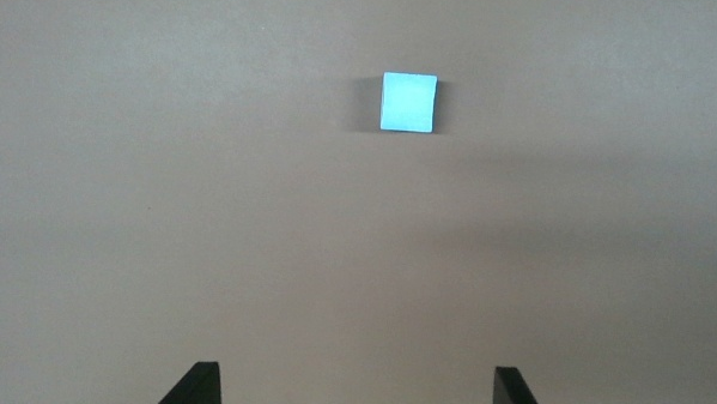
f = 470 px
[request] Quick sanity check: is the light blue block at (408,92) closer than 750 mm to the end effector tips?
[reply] Yes
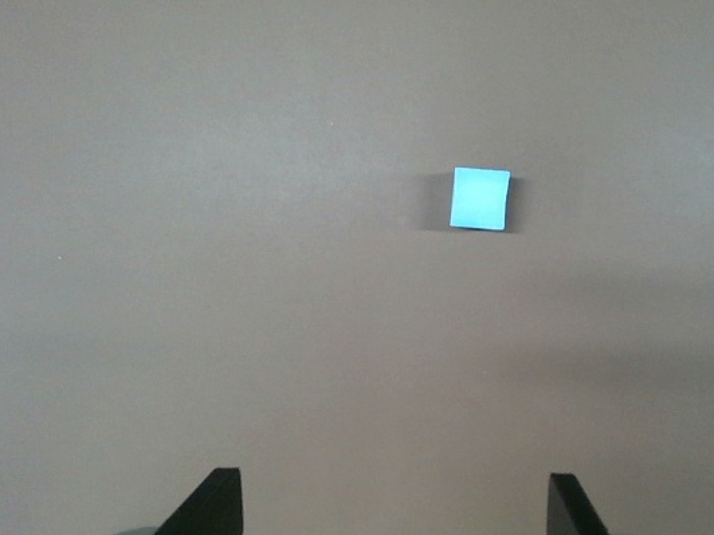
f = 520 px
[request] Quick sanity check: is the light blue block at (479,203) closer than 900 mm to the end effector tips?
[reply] Yes
